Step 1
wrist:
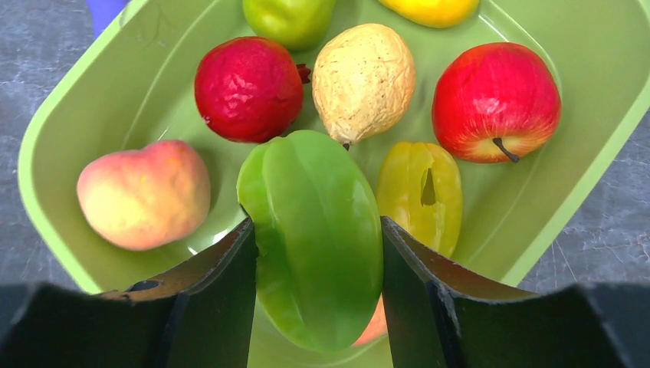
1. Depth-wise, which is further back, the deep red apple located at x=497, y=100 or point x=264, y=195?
deep red apple located at x=497, y=100
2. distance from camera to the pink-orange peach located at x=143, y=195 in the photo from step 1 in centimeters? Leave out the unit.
19.5
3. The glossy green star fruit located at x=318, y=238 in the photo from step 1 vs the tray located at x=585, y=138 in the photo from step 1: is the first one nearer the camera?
Yep
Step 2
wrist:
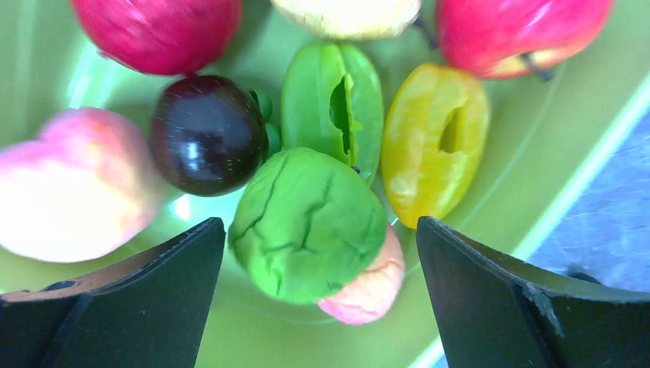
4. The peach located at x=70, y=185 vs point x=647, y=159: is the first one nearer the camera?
Yep
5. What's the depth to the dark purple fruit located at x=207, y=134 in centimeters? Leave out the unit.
14.8
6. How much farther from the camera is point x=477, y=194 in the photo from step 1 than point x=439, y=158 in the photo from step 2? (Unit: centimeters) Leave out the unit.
8.0
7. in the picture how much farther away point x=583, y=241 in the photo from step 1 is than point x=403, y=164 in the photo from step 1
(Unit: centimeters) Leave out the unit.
3.6
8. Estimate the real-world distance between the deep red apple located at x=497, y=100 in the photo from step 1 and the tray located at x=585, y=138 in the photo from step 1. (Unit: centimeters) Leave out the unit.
6.3
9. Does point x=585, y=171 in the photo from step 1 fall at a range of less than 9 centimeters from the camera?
Nope
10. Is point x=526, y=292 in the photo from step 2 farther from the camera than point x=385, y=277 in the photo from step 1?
Nope
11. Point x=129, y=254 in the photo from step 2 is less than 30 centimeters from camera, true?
Yep
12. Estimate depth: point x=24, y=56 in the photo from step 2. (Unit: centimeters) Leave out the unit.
17.2
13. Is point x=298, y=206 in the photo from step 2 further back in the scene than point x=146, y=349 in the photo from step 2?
Yep
